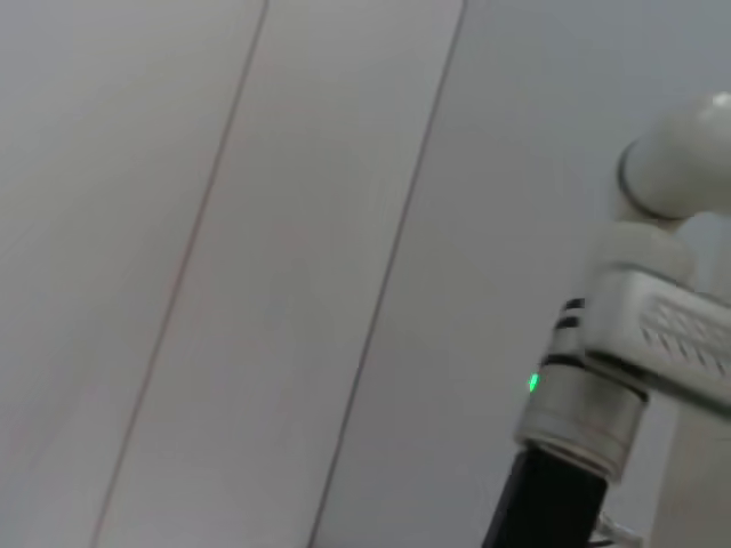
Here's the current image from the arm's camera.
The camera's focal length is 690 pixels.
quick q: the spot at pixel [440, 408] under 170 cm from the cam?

Yes

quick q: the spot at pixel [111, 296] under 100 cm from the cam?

Yes

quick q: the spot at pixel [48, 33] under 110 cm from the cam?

Yes

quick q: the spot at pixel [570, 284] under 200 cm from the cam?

Yes

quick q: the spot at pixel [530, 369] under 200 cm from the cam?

Yes

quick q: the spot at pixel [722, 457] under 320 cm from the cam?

Yes

